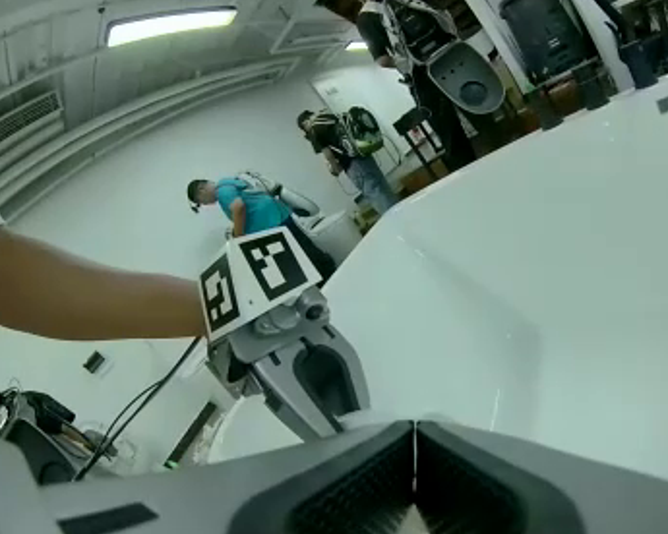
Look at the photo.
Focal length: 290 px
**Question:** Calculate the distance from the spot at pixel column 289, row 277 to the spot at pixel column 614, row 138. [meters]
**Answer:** 0.6 m

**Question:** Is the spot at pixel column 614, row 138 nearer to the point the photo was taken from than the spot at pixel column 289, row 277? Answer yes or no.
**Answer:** No

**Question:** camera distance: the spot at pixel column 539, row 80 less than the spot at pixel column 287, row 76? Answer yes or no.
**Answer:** Yes

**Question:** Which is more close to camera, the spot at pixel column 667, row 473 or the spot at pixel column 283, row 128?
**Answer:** The spot at pixel column 667, row 473

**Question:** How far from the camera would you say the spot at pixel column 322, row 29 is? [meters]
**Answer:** 3.5 m

